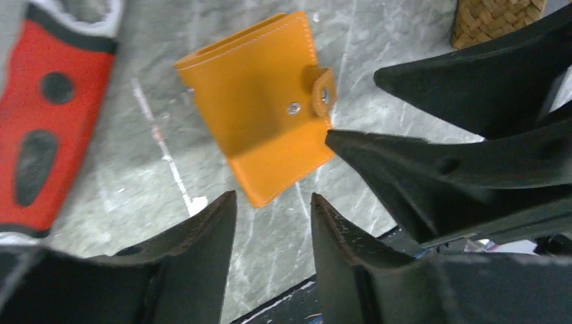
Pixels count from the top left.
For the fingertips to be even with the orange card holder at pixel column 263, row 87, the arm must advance 0.058 metres.
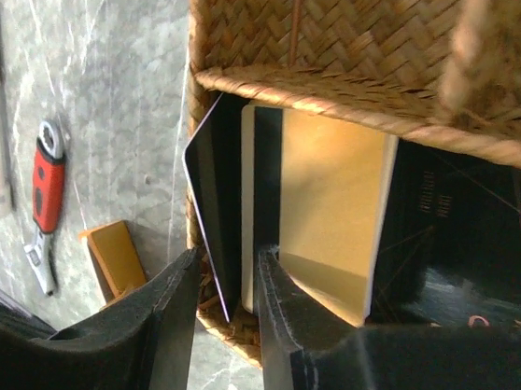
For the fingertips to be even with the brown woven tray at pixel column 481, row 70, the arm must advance 0.008 metres.
